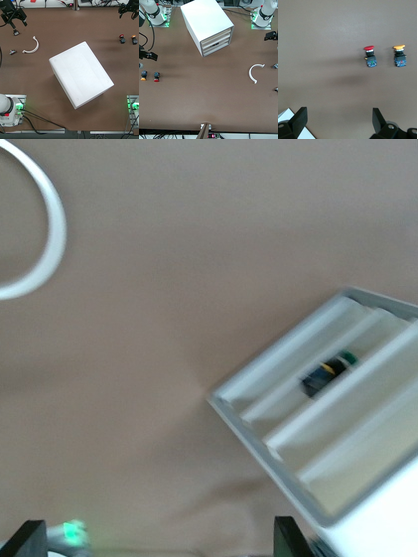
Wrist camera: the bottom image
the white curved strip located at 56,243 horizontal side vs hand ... Left
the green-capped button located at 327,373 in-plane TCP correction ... Right: 20.0 centimeters and up: 4.1 centimeters
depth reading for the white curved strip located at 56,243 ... 42.3 centimeters
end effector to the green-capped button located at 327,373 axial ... 36.0 centimeters
